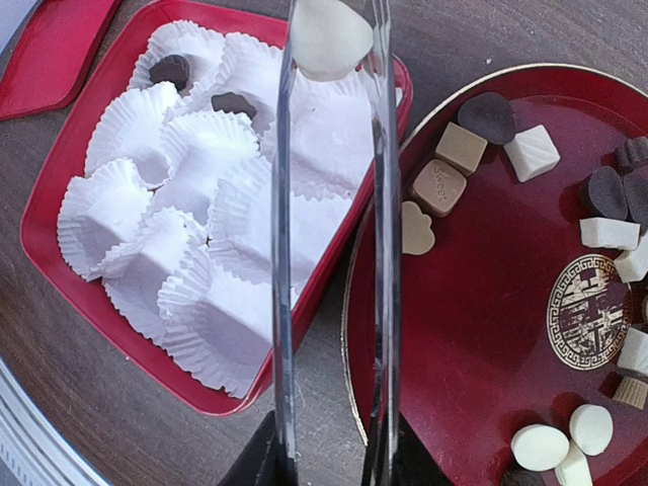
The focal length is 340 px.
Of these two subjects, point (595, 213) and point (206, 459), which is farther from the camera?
point (206, 459)

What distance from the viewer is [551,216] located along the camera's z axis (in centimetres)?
17.3

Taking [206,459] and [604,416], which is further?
[206,459]

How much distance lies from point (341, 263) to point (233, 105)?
113 millimetres

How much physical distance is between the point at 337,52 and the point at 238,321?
147mm

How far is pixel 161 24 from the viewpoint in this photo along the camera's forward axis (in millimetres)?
185

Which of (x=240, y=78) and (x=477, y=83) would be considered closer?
(x=477, y=83)

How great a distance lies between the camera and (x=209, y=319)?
0.187 m

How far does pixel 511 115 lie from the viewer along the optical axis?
0.540 feet

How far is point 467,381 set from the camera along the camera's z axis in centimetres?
16.8

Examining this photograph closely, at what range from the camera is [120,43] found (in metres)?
0.165

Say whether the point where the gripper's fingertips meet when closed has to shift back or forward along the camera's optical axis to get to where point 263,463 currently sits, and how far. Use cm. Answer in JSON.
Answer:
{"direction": "back", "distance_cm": 2.8}

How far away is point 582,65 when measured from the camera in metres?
0.182

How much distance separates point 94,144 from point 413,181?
0.670 ft

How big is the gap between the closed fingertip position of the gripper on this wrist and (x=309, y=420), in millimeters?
101

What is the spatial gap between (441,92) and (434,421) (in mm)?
195

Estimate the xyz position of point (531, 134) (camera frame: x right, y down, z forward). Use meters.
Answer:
(0.114, -0.060, 0.164)

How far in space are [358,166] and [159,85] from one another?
141 millimetres

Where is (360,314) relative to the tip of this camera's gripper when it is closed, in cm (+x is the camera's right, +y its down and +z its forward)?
(1.4, -1.7, 7.9)

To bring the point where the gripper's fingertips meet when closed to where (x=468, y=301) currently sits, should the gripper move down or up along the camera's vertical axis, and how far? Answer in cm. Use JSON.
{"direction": "up", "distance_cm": 2.2}

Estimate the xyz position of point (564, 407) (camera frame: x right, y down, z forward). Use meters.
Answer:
(0.143, 0.101, 0.157)

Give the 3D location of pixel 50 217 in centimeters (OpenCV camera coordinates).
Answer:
(-18.7, -1.6, 17.8)

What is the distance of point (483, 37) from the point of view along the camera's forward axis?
19.3 cm

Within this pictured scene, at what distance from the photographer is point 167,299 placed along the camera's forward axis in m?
0.168

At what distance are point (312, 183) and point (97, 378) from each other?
8.25 inches
